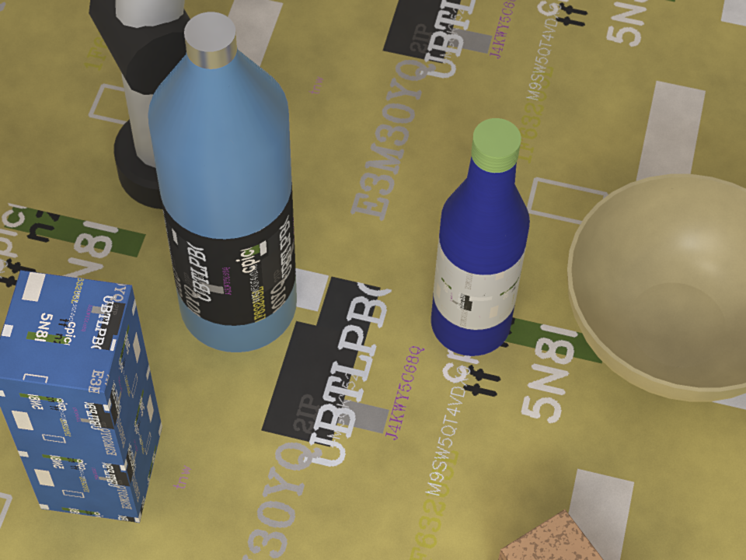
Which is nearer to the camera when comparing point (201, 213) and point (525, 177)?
point (201, 213)

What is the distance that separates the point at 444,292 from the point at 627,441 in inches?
6.75

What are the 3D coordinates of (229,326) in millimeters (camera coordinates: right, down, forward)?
(-103, 33, 1150)

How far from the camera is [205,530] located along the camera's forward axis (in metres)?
1.111

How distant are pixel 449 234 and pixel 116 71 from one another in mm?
384

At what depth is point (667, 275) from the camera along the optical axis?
1218 mm

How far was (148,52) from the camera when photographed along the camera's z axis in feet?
3.568

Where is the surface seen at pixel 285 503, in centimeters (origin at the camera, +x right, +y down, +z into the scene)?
(-6.1, 15.6, 112.2)

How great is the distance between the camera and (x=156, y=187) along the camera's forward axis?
3.998 feet

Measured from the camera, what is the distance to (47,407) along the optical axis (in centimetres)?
97.2

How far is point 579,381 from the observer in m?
1.176

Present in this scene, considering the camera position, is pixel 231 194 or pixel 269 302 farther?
pixel 269 302

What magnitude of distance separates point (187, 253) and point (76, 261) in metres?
0.171

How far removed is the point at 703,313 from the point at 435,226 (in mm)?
214

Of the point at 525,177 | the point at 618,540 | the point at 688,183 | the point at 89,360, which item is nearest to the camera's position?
the point at 89,360

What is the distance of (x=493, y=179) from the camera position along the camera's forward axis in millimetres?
1016

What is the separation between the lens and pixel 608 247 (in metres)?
1.202
